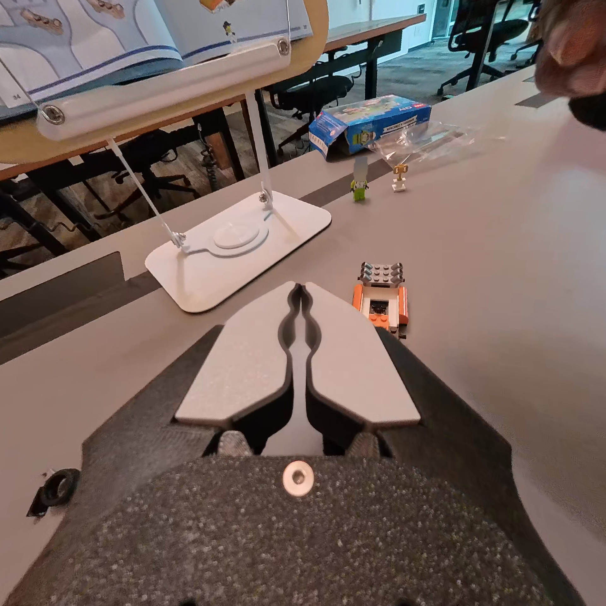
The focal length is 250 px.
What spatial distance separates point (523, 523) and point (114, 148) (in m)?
0.33

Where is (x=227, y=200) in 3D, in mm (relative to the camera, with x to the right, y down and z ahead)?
(-129, -174, 433)

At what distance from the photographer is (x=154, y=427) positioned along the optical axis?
0.199ft

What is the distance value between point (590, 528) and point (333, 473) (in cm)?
17.8

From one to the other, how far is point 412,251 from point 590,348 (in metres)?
0.16

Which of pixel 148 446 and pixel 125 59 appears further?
pixel 125 59

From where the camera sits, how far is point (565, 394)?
0.17 meters

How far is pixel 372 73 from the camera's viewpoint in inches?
73.67

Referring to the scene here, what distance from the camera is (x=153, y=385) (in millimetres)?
71

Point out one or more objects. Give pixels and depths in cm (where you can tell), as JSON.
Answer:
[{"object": "small gold trophy", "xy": [400, 177], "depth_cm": 35.5}, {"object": "white book stand", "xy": [236, 249], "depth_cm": 32.1}, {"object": "clear plastic bag", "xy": [436, 137]}, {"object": "minifigure", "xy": [359, 187]}, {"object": "blue set box", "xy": [370, 127], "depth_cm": 44.5}, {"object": "grey table", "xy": [475, 262], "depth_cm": 25.5}]

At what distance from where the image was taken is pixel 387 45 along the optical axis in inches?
60.71

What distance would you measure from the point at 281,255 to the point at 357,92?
4.28 metres

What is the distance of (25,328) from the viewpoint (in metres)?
0.30

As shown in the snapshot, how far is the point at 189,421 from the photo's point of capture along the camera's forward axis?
2.46 inches

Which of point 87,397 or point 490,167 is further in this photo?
point 490,167

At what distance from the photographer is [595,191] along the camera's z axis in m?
0.30

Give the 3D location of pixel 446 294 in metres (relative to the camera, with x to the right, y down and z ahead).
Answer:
(0.133, -0.008, 0.236)

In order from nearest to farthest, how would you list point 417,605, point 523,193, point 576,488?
point 417,605 → point 576,488 → point 523,193
